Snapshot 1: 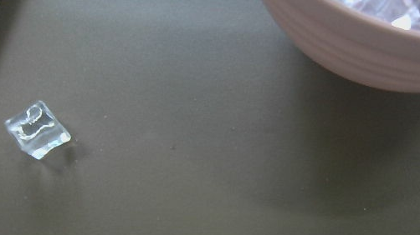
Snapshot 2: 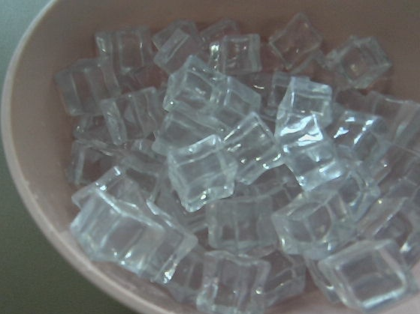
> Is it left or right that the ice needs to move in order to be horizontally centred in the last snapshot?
left
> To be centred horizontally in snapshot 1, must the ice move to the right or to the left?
right
